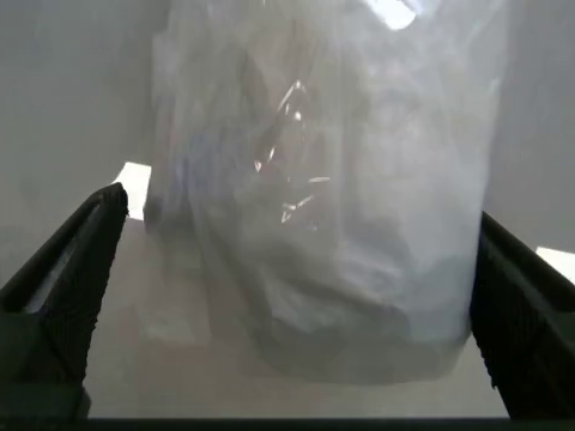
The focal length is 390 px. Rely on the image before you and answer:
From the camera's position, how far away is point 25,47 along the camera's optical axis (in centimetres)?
13.2

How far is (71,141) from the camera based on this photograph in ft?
0.463

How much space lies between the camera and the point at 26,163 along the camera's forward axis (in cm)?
14.8

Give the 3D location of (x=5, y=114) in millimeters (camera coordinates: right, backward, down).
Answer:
(-112, -143, -41)

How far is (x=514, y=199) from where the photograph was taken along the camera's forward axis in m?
0.128

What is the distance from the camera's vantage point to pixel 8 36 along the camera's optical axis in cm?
13.2

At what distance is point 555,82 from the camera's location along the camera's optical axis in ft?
0.382

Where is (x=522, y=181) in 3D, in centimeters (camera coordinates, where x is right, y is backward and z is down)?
(7.2, -12.6, -1.1)

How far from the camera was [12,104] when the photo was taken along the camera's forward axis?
141 mm

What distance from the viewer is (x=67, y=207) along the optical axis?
15.2 centimetres

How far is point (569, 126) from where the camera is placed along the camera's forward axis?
12.0 cm

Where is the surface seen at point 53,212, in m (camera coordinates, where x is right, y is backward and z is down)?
(-0.098, -0.154, -0.001)
